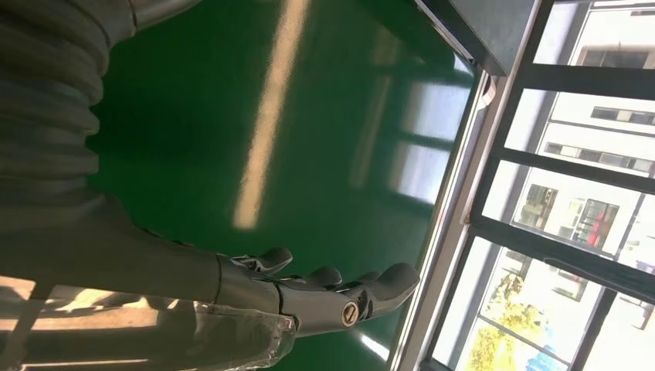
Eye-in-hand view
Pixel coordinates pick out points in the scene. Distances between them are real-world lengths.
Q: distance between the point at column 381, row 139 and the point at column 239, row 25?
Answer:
Around 29.0 cm, point to point.
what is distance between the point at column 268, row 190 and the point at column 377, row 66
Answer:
Around 24.6 cm.
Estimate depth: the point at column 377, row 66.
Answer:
48.7 cm.
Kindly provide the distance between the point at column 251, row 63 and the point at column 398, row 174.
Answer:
Estimated: 34.8 cm.
